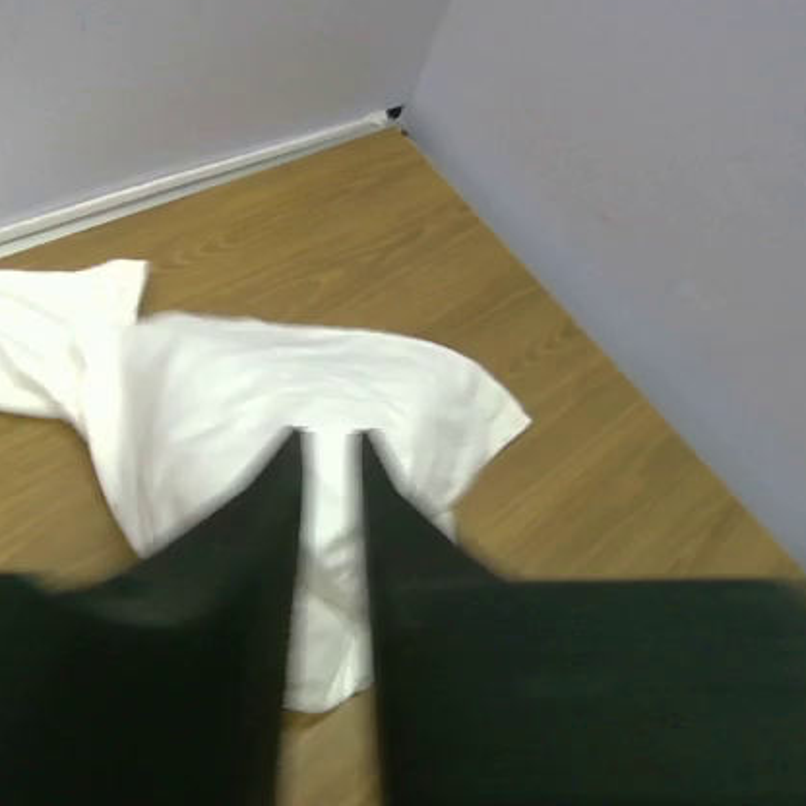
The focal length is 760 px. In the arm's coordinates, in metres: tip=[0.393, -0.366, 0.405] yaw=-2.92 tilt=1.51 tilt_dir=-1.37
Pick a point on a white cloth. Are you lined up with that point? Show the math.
White cloth: pixel (181, 400)
Going straight down, the gripper lands at: (165, 746)
Error right in the picture ~ -0.023 m (as if seen from straight overhead; perspective puts the point's pixel right of the landing spot)
Error up in the picture ~ 0.211 m
Picture right, in the arm's axes = (cos(yaw), sin(yaw)) = (cos(-2.92), sin(-2.92)) = (-0.976, -0.220)
Picture up, in the arm's axes = (-sin(yaw), cos(yaw)) = (0.220, -0.976)
Move = error right * picture right + error up * picture up = -0.023 * (-0.976, -0.220) + 0.211 * (0.220, -0.976) = (0.069, -0.201) m
Target = tip + move = (0.393, -0.366) + (0.069, -0.201) = (0.462, -0.567) m
Distance to move = sqrt(0.069**2 + (-0.201)**2) = 0.213 m
Lined up (within 0.02 m)? 0.213 >= 0.02, so no
